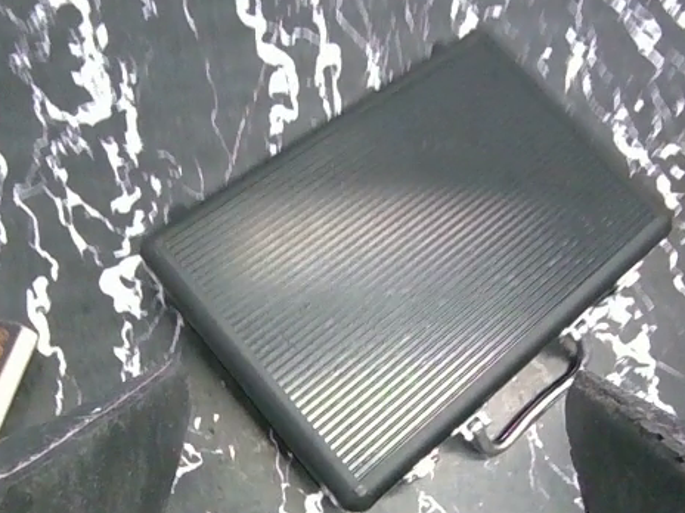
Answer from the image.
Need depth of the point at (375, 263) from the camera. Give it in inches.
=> 15.5 inches
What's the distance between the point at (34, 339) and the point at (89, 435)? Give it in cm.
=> 34.7 centimetres
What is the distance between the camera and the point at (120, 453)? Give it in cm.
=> 11.1 centimetres
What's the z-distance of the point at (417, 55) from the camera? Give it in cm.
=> 53.5 centimetres
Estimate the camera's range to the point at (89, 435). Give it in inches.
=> 4.0 inches
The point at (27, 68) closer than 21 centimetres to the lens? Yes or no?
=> no
